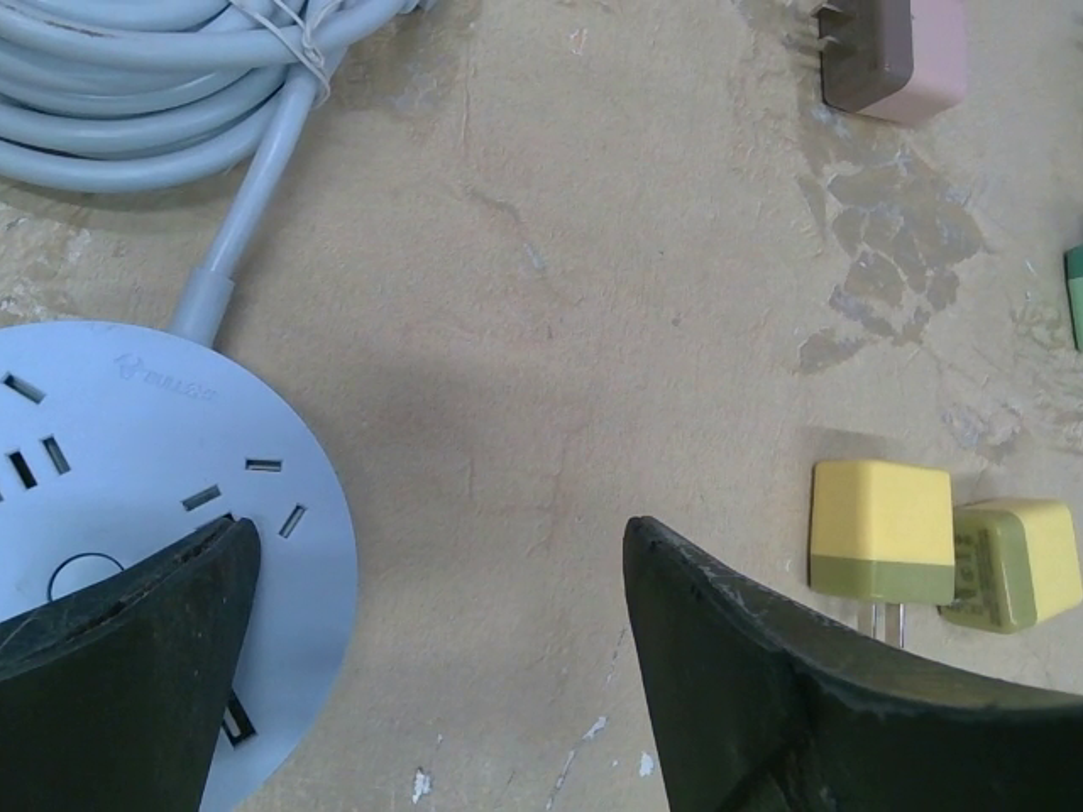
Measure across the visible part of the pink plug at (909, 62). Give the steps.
Actual size: about 4.8 cm
Endpoints: (821, 62), (965, 62)
Apparent size = 965 - 821 = 144 px
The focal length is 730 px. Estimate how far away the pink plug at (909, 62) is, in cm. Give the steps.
Distance from the camera = focal length * actual size / apparent size = 730 * 4.8 / 144 = 24.3 cm
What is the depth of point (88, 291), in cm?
17.1
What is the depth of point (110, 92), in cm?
14.7
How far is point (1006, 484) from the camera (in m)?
0.287
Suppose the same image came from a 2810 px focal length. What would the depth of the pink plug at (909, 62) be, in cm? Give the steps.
Distance from the camera = focal length * actual size / apparent size = 2810 * 4.8 / 144 = 93.7 cm
